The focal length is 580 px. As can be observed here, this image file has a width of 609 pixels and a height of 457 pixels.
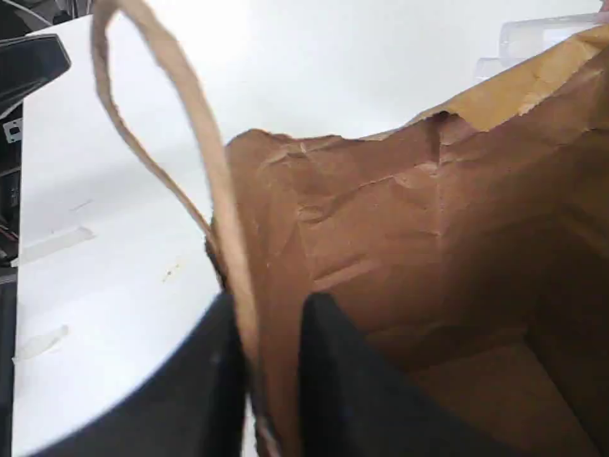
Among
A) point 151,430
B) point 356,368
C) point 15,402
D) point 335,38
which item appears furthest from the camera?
point 335,38

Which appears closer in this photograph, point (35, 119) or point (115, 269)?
point (115, 269)

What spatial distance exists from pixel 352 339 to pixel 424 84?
60.3 cm

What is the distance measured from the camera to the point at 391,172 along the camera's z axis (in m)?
0.259

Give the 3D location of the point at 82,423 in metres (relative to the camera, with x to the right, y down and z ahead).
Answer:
(-0.169, 0.148, 0.444)

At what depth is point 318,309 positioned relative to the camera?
0.357ft

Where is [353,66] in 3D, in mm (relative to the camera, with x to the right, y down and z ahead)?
(59, -197, 700)

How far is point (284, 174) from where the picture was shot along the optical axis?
0.782 feet

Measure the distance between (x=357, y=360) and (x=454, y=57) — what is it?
658mm

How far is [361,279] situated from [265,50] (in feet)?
1.705

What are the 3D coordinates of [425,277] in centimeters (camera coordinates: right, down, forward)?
(6.7, 2.7, 32.8)

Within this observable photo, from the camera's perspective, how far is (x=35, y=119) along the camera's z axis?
722 millimetres

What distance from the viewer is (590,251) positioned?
1.024ft

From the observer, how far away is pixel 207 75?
73.3cm

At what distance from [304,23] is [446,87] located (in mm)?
243

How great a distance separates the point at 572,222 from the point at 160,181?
0.419 m

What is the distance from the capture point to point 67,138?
0.685 m

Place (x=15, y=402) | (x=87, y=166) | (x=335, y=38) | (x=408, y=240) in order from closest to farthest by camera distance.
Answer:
(x=408, y=240) < (x=15, y=402) < (x=87, y=166) < (x=335, y=38)

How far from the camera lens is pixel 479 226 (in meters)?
0.305

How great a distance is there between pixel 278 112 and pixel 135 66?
245mm

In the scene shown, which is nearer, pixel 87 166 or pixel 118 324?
pixel 118 324

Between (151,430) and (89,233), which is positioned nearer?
(151,430)

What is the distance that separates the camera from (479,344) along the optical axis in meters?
0.402
